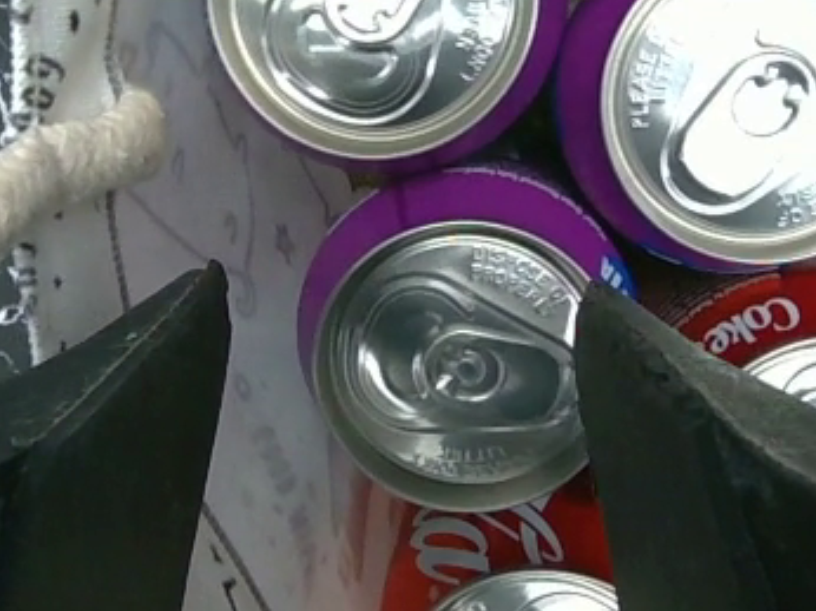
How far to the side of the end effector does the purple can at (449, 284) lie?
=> My estimate is 0.9 centimetres right.
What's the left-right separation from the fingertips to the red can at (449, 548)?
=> 1.0 centimetres right, approximately.
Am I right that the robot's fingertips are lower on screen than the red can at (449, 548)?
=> No.
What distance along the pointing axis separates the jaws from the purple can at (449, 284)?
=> Around 0.6 centimetres forward.
